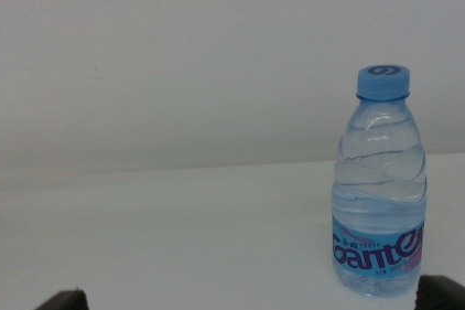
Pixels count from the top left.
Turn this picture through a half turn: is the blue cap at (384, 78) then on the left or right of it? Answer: left
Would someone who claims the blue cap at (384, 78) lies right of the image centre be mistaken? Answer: no
